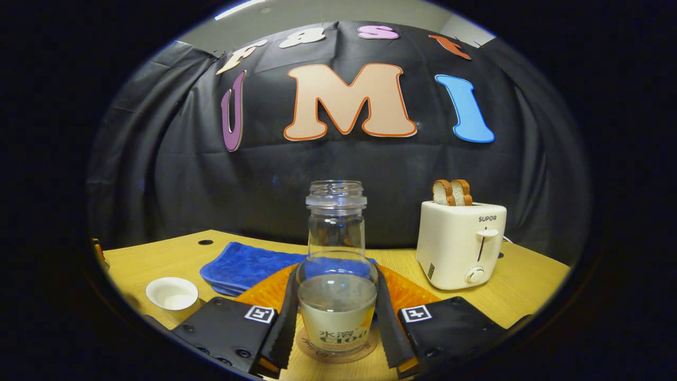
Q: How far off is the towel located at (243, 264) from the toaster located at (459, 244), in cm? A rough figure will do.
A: Roughly 39 centimetres.
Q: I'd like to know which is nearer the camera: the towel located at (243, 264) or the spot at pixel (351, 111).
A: The towel located at (243, 264).
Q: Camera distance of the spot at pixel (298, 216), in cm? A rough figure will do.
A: Roughly 48 centimetres.
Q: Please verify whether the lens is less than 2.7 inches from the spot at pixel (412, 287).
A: No.
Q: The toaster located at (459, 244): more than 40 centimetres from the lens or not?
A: No.
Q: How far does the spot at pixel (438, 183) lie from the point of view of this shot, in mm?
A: Roughly 306 millimetres.
